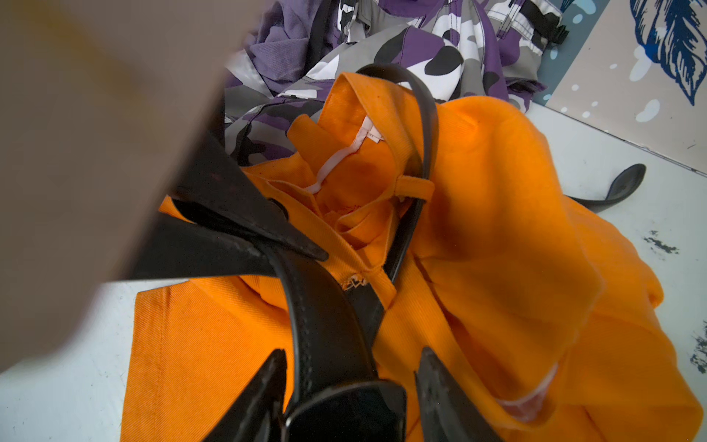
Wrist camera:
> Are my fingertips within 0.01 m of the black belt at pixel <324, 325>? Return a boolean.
False
